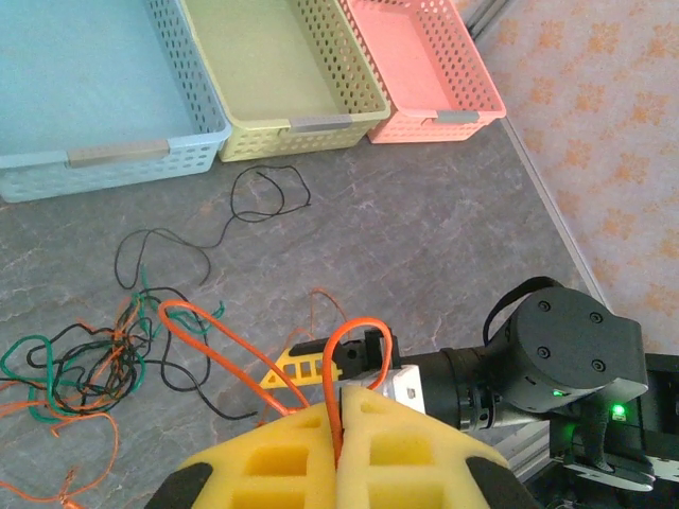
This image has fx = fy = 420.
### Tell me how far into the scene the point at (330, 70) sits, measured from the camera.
0.582 m

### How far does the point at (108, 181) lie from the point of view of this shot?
0.404 m

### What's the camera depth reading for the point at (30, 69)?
0.428 m

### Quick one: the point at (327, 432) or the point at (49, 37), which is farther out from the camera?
the point at (49, 37)

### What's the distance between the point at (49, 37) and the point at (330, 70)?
0.333 m

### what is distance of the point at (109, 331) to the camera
0.361 m

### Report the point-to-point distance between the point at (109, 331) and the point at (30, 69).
0.292 m

